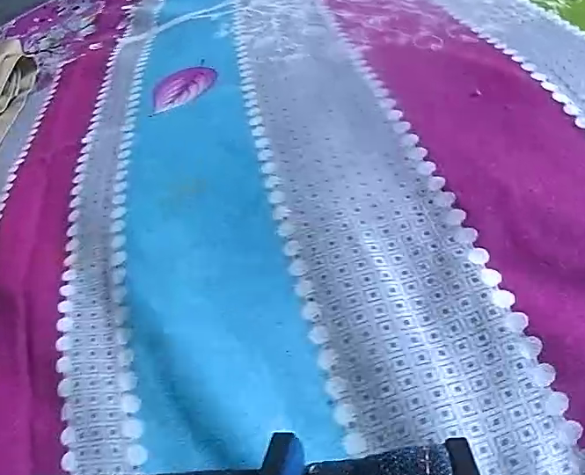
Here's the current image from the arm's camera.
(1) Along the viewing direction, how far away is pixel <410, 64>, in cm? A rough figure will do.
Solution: It's roughly 25 cm from the lens.
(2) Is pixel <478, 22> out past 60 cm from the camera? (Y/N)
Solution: N
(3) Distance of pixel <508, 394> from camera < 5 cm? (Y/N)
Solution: N
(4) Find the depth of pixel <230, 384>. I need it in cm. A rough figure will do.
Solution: It's 16 cm away.
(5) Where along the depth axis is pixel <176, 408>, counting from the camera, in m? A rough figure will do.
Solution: Roughly 0.16 m from the viewpoint.
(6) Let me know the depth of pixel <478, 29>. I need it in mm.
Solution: About 269 mm from the camera.
